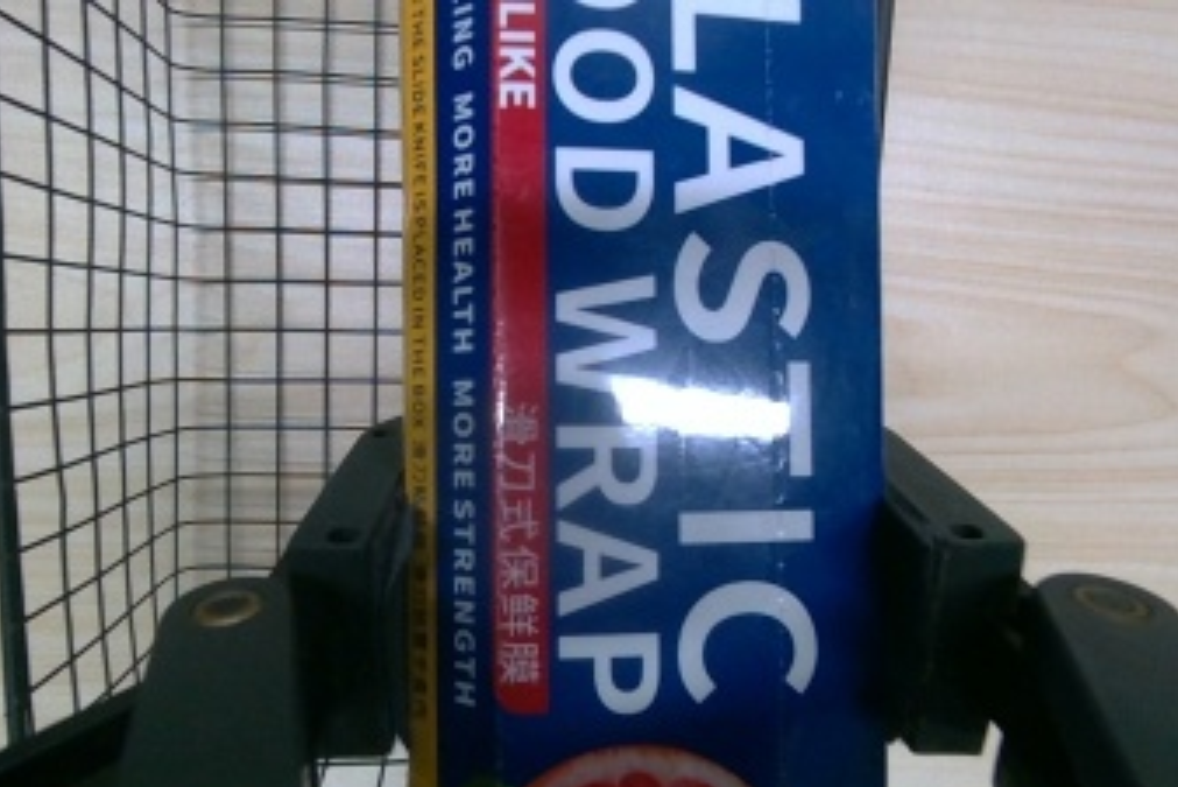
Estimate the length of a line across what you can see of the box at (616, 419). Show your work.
Real span ~ 4.9 cm
Edges: (408, 420), (880, 418)
Apparent span = sqrt((880 - 408)**2 + (420 - 418)**2) = 472 px
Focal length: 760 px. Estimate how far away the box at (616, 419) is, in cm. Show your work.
Depth = focal length * real span / apparent span = 760 * 4.9 / 472 = 7.9 cm
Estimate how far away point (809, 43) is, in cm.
7.8
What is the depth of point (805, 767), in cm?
7.5
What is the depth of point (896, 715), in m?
0.077
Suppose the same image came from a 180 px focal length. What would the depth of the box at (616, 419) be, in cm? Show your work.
Depth = focal length * real span / apparent span = 180 * 4.9 / 472 = 1.9 cm
